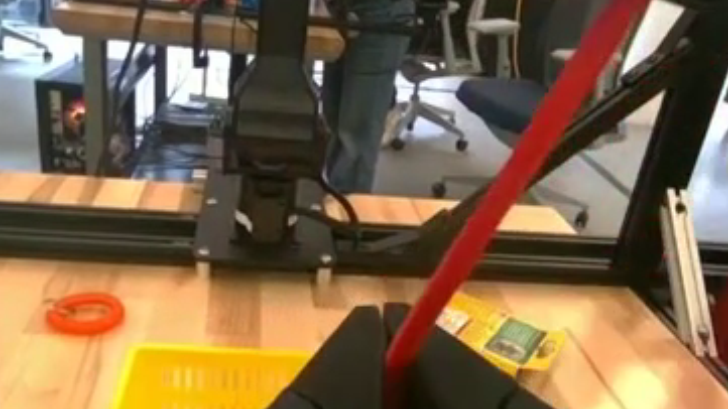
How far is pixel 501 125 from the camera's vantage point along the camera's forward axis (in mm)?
2554

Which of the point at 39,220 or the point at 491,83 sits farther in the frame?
the point at 491,83

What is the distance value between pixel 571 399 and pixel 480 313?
0.339 feet

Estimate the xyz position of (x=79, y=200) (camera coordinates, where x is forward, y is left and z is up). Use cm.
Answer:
(66.4, 29.7, 0.4)

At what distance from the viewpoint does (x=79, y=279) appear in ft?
1.763

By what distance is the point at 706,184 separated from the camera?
11.008 feet

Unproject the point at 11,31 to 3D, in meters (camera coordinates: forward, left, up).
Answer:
(4.033, 2.245, 1.103)

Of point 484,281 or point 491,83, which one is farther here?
point 491,83

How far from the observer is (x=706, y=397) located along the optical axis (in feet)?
1.667

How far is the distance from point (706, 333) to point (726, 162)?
141.71 inches

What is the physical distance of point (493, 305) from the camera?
58.9cm

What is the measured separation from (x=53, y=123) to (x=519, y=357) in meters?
2.328

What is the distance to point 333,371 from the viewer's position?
0.256 ft

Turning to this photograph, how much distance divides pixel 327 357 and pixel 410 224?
0.626 m

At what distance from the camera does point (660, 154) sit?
1.982 ft

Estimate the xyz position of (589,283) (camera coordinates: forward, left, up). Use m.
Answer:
(0.650, -0.220, -0.077)

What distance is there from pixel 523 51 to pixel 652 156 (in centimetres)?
260.1

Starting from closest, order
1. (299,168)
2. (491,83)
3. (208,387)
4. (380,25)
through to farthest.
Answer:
(208,387), (299,168), (380,25), (491,83)

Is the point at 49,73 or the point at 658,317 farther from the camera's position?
the point at 49,73

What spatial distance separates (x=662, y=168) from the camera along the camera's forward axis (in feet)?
1.993

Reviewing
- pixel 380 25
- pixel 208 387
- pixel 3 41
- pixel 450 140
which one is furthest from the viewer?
pixel 3 41

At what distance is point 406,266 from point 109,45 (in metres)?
1.652

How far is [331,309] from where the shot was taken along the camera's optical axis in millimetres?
552
